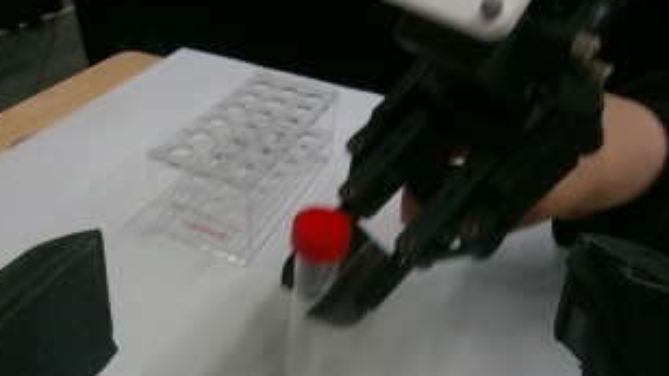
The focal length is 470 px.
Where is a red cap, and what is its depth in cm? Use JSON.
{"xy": [322, 229], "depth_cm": 16.7}
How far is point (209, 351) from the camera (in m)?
0.29
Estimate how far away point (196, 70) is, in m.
0.59
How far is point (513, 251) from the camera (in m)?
0.37
